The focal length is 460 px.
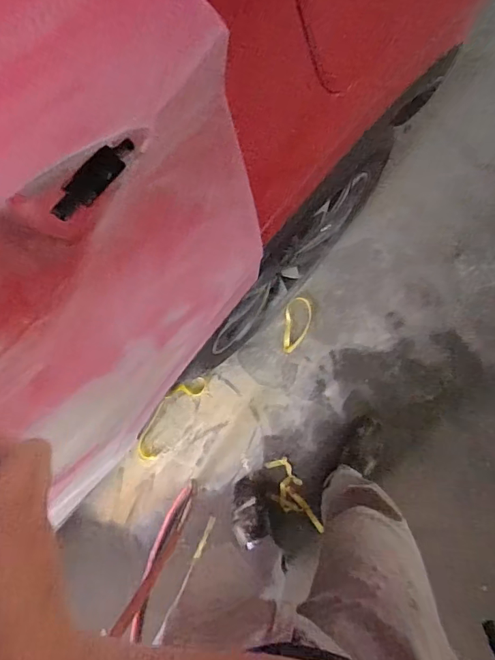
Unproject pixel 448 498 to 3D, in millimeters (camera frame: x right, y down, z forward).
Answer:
(560, 469, 1276)

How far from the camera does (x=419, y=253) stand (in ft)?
4.20

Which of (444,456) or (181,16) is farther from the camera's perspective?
(444,456)

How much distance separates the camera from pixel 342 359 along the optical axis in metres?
1.34

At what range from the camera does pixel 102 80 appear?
0.24 meters

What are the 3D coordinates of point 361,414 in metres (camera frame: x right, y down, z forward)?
(0.321, 0.238, 1.296)

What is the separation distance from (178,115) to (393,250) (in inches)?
43.36

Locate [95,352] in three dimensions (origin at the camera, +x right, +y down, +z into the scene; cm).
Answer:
(-12.5, 1.9, 37.5)

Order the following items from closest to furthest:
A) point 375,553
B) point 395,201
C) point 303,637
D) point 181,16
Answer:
point 181,16, point 303,637, point 375,553, point 395,201

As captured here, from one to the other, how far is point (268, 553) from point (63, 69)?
119.4 cm

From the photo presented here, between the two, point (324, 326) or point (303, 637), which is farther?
point (324, 326)

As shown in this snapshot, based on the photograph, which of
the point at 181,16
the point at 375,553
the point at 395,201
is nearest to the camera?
the point at 181,16

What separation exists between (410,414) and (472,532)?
0.33m

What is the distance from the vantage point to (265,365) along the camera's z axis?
132.0 centimetres

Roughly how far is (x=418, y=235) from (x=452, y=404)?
479mm

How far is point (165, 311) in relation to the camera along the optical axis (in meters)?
0.41

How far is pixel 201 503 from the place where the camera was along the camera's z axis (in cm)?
128.9

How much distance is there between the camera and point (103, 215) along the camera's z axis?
293 mm

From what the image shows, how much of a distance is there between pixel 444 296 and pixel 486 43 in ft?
2.06

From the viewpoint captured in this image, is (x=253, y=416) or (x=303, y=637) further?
(x=253, y=416)

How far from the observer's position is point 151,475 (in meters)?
1.29

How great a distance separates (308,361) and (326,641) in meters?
0.87

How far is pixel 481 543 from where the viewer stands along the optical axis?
1.18 m
